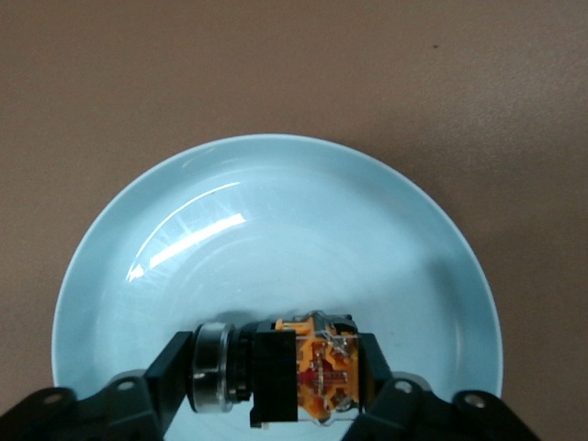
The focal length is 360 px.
[request] How far from the orange switch at pixel (308, 373) is the point at (256, 197)?
[reply] 7.3 centimetres
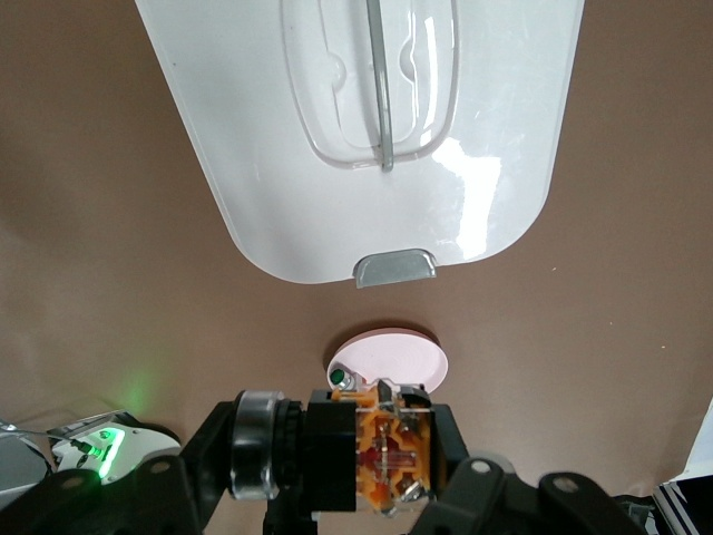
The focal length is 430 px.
[request] How far from the switch at pixel (384, 457) is the point at (411, 458)?
[reply] 0.8 centimetres
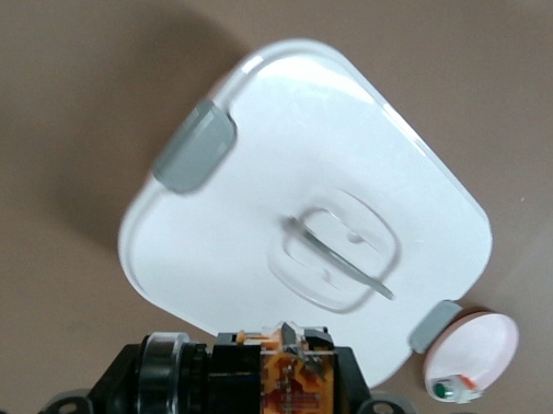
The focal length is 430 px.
[request] How far from the point at (523, 13) is the point at (256, 106)?
[reply] 42.8 centimetres
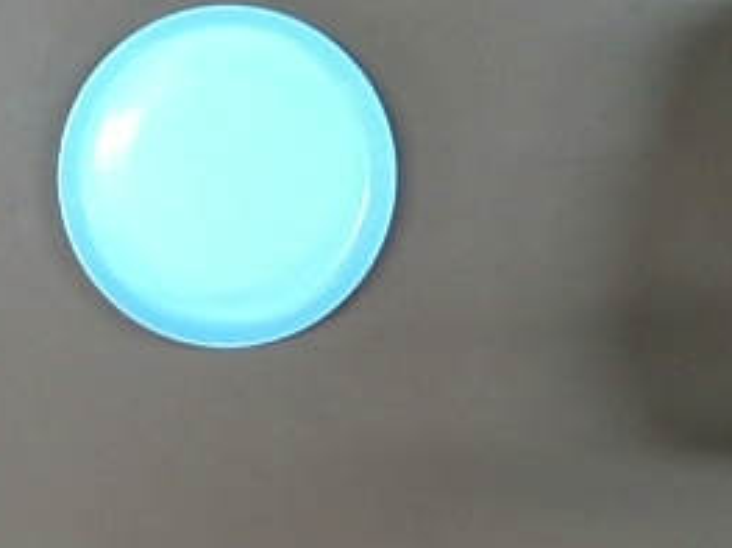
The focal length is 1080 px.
[request] How far from the point at (613, 223) is the empty light blue plate at pixel (232, 176)?
[reply] 21.7 centimetres
